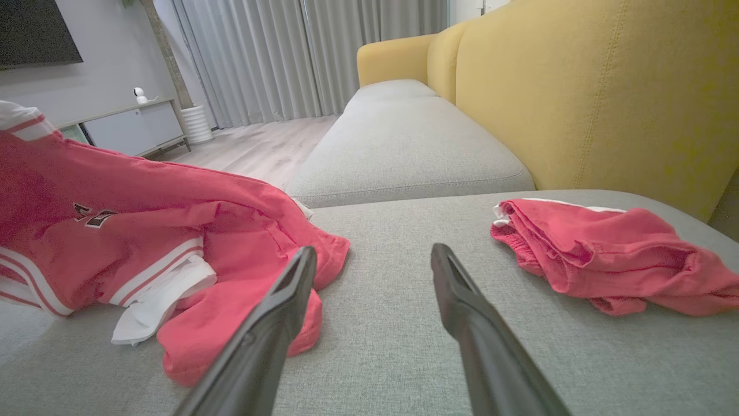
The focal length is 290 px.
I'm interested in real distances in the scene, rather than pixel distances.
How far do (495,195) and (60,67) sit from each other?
3.09 m

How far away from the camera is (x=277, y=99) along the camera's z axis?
3.54 meters

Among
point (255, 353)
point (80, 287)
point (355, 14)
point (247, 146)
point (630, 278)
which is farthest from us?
point (355, 14)

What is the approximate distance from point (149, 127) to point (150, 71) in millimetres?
892

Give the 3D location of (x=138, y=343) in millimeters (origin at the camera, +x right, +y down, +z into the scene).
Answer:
(-200, 97, 238)

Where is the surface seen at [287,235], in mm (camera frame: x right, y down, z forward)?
(-80, 5, 278)

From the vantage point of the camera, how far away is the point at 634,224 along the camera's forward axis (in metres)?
0.23

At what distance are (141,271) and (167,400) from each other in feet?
0.42

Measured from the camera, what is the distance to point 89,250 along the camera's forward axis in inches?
10.17

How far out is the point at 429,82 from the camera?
2.23m

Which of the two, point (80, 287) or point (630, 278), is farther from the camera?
point (80, 287)

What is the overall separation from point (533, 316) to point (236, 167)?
220.7 centimetres

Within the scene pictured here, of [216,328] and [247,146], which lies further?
[247,146]

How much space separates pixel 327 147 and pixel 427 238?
1.868ft

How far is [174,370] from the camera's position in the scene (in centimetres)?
18.9

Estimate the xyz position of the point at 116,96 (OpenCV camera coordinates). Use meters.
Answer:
(-2.199, -1.167, 2.363)

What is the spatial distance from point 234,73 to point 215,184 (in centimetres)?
396.7

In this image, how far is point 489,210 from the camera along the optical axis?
36.9 centimetres

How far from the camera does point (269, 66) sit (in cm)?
334.9

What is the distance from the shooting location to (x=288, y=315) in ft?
0.26

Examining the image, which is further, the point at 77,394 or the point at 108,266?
the point at 108,266

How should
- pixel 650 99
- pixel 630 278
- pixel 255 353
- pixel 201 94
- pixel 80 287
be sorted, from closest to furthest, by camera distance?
pixel 255 353
pixel 630 278
pixel 80 287
pixel 650 99
pixel 201 94

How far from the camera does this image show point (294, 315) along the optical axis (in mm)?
81
